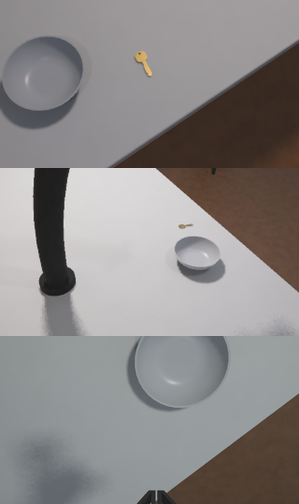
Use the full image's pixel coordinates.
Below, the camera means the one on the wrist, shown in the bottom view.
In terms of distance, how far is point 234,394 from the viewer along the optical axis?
0.39 metres

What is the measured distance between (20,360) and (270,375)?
390mm

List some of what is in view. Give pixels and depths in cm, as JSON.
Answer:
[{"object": "bowl", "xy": [182, 367], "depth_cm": 36.5}]

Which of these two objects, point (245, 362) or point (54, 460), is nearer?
point (245, 362)

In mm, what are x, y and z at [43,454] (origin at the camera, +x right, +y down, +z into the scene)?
(-198, 65, 446)

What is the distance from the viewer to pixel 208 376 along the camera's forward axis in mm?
359

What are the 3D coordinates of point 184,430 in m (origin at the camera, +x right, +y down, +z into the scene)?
(0.061, 0.020, 0.418)

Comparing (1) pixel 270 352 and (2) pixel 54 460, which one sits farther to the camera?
(2) pixel 54 460

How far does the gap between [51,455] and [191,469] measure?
264 millimetres

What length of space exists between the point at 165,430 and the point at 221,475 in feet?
3.54

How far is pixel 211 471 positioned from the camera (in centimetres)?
137.0

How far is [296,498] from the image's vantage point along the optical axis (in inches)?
56.90

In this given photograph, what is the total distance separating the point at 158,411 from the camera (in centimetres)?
40.3

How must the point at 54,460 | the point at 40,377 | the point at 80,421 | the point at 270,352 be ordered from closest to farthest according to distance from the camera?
the point at 270,352 < the point at 40,377 < the point at 80,421 < the point at 54,460

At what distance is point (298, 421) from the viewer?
4.001 ft

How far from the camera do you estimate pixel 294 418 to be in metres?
1.21

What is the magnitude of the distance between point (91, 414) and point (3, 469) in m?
0.22

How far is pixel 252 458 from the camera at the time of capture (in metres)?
1.32
